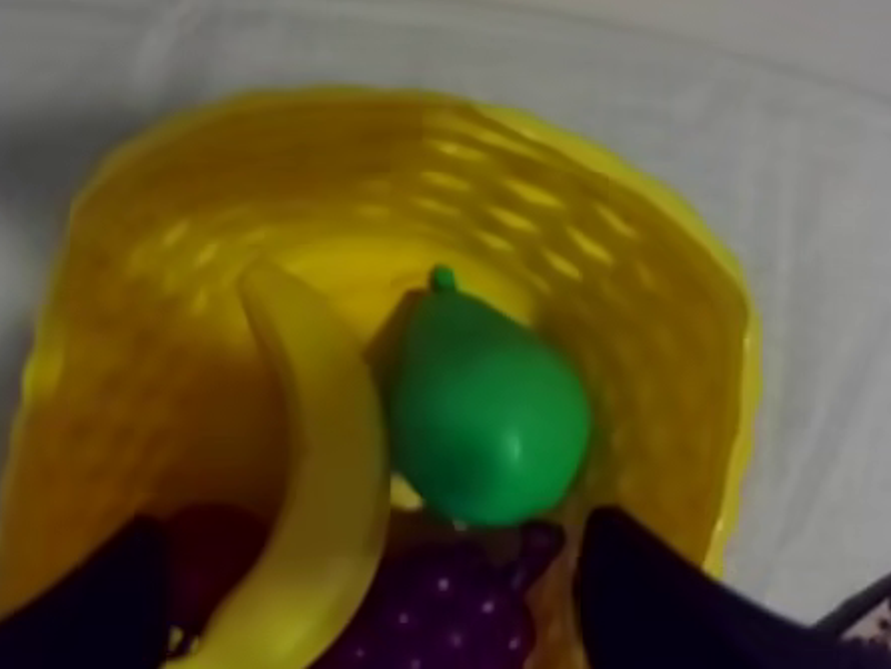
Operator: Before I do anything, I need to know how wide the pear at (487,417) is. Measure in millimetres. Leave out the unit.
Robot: 65
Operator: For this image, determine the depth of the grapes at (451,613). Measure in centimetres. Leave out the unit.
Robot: 20.8
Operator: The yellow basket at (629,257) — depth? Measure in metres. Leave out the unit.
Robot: 0.196
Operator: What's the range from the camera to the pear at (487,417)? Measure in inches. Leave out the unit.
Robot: 8.5
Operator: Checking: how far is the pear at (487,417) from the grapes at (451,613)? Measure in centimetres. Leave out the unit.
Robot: 5.8
